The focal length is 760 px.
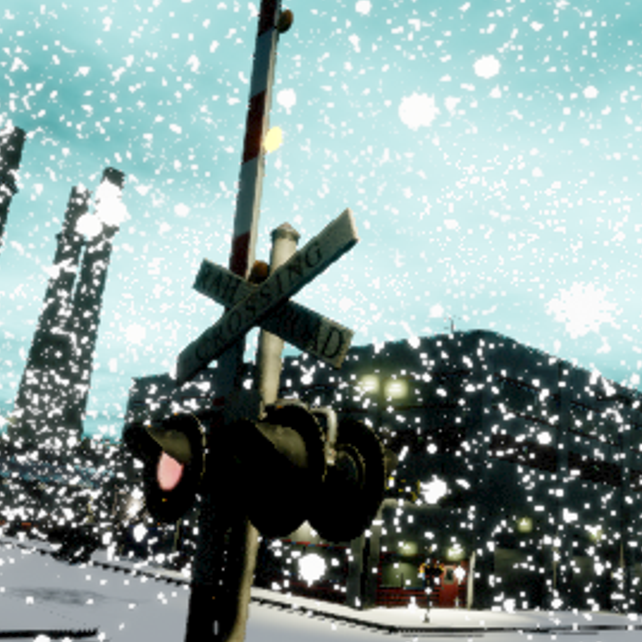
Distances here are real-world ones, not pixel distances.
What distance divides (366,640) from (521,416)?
21.8m

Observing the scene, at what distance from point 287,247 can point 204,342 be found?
0.95 m

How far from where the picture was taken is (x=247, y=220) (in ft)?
19.4

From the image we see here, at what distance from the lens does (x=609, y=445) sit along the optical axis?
5073cm

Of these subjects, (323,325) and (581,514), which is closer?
(323,325)

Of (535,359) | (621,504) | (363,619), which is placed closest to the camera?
(363,619)

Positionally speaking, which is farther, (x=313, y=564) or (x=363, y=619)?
(x=363, y=619)

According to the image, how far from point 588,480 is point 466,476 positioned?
11.9m

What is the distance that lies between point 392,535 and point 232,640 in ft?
107

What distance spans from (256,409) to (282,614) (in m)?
28.4

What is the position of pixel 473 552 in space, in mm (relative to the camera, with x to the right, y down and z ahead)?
(8067, 12139, 39604)

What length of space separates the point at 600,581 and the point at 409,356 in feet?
63.0

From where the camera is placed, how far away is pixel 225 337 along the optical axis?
545cm

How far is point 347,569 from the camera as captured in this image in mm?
35342

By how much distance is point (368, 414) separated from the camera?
48042mm

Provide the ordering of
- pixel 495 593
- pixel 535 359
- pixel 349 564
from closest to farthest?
pixel 349 564, pixel 495 593, pixel 535 359

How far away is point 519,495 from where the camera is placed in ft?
142

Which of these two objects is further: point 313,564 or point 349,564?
point 349,564

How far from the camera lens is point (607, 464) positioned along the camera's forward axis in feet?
165

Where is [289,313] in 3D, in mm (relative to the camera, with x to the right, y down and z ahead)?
(-189, -38, 5016)

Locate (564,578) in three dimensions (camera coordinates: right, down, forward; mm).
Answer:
(13532, 14293, 41666)

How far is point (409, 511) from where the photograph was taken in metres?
37.1

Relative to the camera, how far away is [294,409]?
4.54 m
